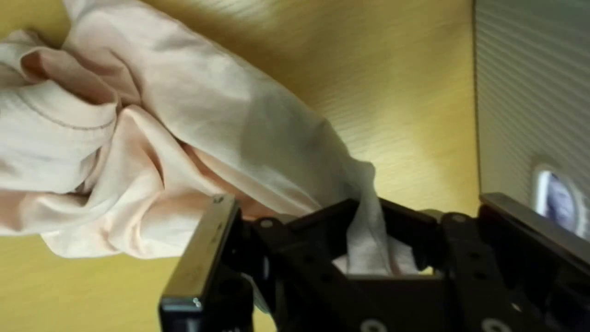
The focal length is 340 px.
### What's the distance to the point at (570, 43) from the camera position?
Close to 14.6 centimeters.

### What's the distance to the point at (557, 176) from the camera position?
Close to 17.3 centimeters.

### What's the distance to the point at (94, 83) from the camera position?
Close to 21.4 centimeters.

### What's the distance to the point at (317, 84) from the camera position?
Close to 26.2 centimeters.

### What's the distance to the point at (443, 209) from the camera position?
Close to 34.5 centimeters.

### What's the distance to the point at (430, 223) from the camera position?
Close to 12.8 centimeters.

